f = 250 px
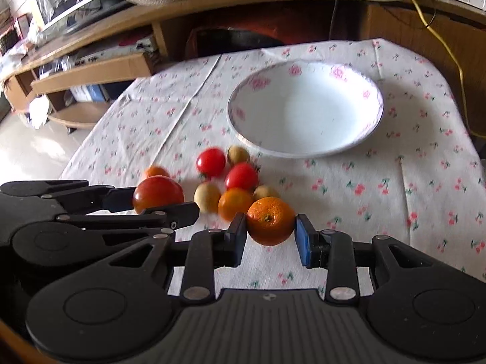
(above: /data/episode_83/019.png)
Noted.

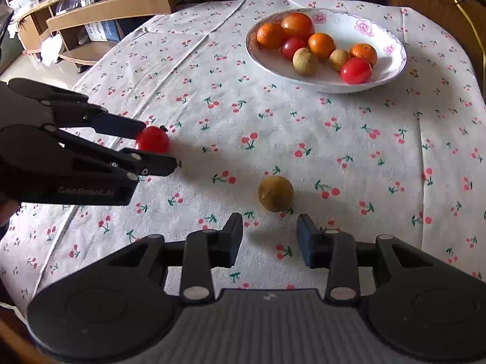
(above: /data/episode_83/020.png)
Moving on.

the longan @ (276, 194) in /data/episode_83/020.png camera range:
0.156 m.
